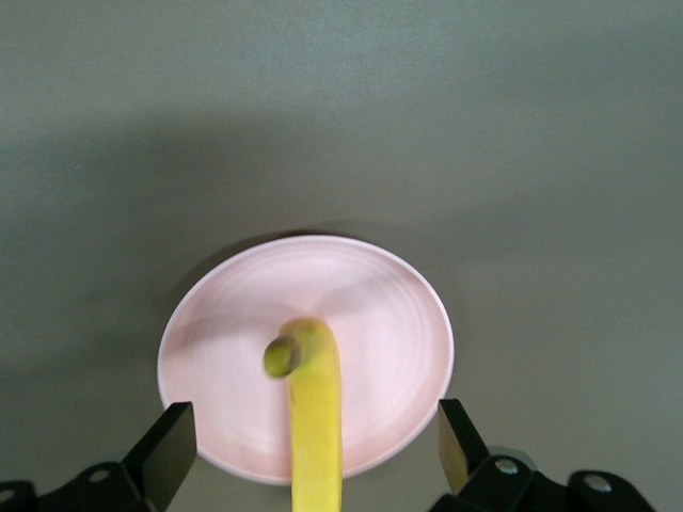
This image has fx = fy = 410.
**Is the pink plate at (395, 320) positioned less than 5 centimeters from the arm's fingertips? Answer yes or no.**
No

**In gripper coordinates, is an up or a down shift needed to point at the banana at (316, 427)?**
Go down.

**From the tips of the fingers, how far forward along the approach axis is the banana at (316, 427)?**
3.1 inches or so.

